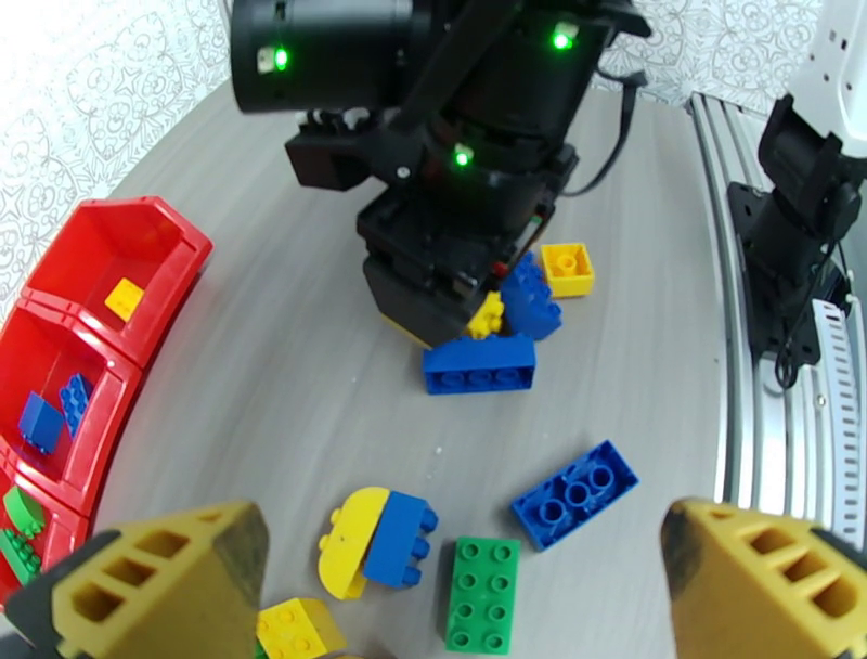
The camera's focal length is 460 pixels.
distance the blue brick seen at (497, 362) and the blue lego seen at (561, 504)
Use a full sentence.

The segment joining the blue brick seen at (497, 362) and the blue lego seen at (561, 504) has a length of 0.085m.

How long is it, the blue brick seen at (497, 362)? Use a full sentence.

From one end to the other, the blue brick seen at (497, 362) is roughly 0.061m.

Camera-to-blue lego seen at (561, 504) range? Use a full sentence.

The blue lego seen at (561, 504) has a depth from the camera of 0.212m.

Which is nearer to the camera, would you say: the yellow lego seen at (345, 545) or the blue brick seen at (497, 362)? Use a full sentence.

Of the yellow lego seen at (345, 545) and the blue brick seen at (497, 362), the camera is closer to the yellow lego.

distance from camera to the green brick seen at (486, 561)? Use a full sentence.

The range from the camera to the green brick seen at (486, 561) is 0.199m.

